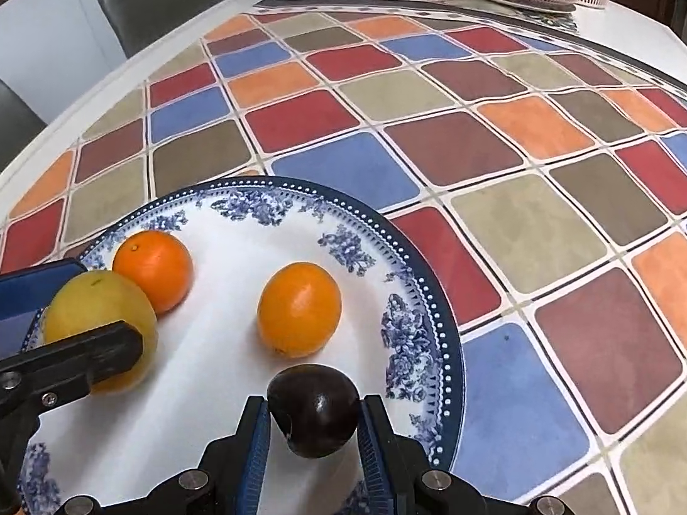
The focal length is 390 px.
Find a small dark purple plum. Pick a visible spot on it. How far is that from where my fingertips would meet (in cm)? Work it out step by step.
Where the fingertips would meet: at (316, 410), depth ≈ 12.9 cm
Small dark purple plum: at (314, 417), depth ≈ 10.7 cm
Ahead = object depth - fingertip depth = 10.7 - 12.9 = -2.2 cm
Right of the fingertips ≈ -0.1 cm
Down from the fingertips ≈ -0.4 cm
Straight-line distance = √(ahead² + right² + down²) = √((-2.2)² + (-0.1)² + (-0.4)²) = 2.2 cm
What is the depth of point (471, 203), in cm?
19.0
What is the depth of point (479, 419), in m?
0.135
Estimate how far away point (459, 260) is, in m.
0.173
